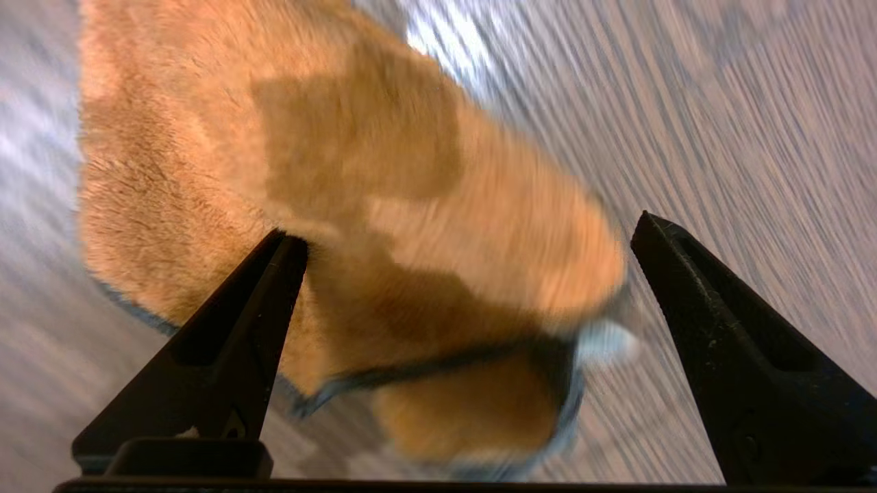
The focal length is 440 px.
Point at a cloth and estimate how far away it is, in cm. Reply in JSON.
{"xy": [357, 226], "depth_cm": 12.4}
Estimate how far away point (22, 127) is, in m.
0.116
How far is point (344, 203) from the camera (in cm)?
12.3
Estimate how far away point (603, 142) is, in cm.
14.8
